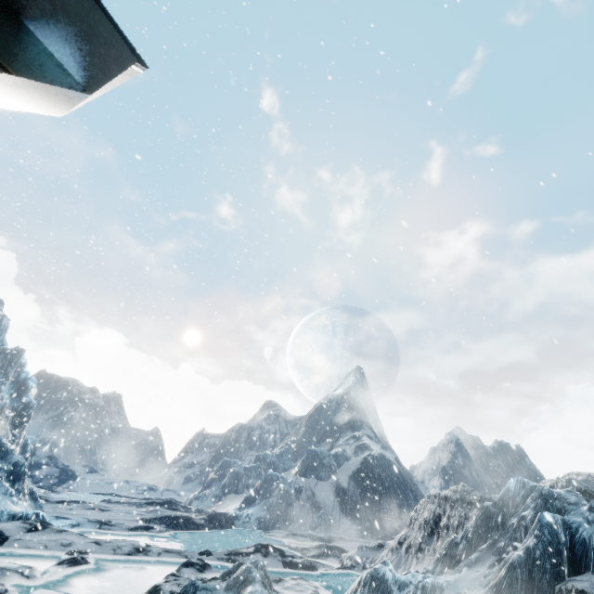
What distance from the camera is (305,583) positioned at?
1332 cm

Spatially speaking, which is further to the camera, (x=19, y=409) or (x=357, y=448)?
(x=357, y=448)

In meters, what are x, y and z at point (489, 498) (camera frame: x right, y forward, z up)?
(11.59, 17.88, -12.15)

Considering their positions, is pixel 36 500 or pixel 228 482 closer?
pixel 36 500

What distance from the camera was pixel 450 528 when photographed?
694 inches

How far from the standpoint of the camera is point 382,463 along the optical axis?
43500 millimetres

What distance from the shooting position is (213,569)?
45.3 feet

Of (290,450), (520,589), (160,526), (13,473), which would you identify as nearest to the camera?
(520,589)

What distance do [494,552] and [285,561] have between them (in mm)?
10699

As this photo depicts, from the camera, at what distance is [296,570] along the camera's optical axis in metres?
16.2

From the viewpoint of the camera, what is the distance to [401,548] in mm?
18812

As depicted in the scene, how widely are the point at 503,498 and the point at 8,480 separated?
100 ft

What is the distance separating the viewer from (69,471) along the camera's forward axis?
58688mm

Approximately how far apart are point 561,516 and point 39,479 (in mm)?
74894

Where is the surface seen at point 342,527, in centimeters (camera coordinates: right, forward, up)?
(525, 3466, -2691)

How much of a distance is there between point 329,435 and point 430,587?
52.4 m

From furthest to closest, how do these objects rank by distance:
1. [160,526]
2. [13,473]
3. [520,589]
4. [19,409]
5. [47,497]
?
[19,409], [47,497], [160,526], [13,473], [520,589]

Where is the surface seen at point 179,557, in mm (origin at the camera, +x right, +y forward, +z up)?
(-6084, 15391, -13491)

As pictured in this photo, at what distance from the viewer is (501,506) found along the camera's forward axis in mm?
14070

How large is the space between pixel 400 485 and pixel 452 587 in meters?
34.7

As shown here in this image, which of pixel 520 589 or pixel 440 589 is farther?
pixel 440 589

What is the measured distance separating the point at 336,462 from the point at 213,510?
18.7 m

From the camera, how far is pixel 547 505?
12680 millimetres
